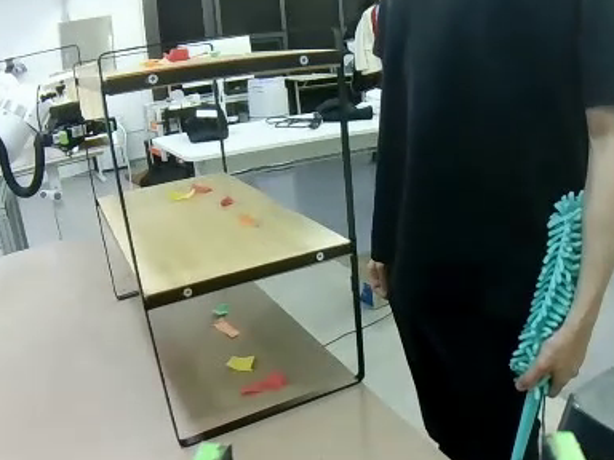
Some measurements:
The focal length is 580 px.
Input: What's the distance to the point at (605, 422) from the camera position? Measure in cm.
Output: 106.4 cm or so.
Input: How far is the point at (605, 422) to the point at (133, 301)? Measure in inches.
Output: roughly 38.2 in
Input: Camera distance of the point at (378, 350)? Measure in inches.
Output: It's about 86.1 in away.
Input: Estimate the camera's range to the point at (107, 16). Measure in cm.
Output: The point at (107, 16) sits about 469.7 cm away.
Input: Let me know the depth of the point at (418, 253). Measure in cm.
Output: Roughly 81.9 cm.
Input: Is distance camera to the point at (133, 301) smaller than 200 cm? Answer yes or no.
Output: Yes.
